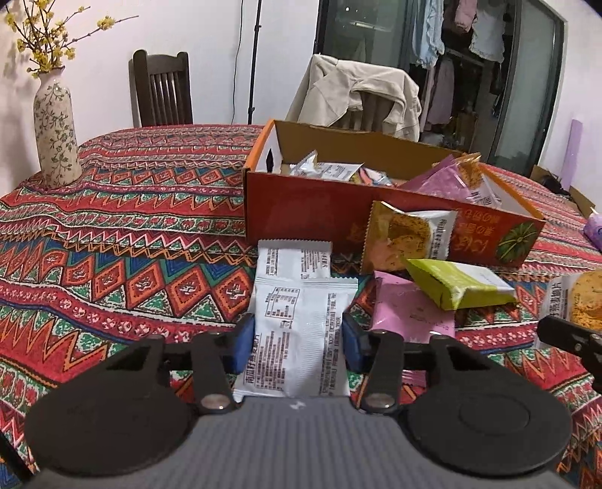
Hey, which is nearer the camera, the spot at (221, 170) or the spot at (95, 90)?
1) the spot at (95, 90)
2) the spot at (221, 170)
2
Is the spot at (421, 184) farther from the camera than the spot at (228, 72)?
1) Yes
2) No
2
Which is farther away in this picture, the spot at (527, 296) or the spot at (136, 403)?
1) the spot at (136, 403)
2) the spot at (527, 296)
2
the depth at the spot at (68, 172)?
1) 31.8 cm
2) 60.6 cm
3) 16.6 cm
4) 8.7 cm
1
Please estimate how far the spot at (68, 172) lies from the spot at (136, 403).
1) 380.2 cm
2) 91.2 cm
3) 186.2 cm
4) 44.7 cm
4
